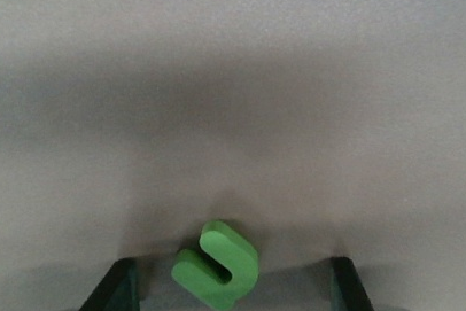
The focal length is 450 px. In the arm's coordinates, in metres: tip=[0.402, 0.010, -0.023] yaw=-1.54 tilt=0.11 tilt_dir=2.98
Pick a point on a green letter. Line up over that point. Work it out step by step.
Green letter: at (240, 271)
Spot straight below the gripper: (233, 274)
Offset right in the picture ≈ 0.004 m
Offset up in the picture ≈ 0.015 m
Picture right, in the arm's axes = (cos(yaw), sin(yaw)) = (cos(-1.54), sin(-1.54)) = (0.031, -1.000)
Picture up, in the arm's axes = (-sin(yaw), cos(yaw)) = (1.000, 0.031)
Move = offset right × picture right + offset up × picture up = 0.004 × (0.031, -1.000) + 0.015 × (1.000, 0.031) = (0.015, -0.004) m
Target = tip + move = (0.402, 0.010) + (0.015, -0.004) = (0.417, 0.006) m
Distance to move = √(0.015² + (-0.004)²) = 0.016 m
Lined up already (within 0.02 m)? 0.016 < 0.02, so yes
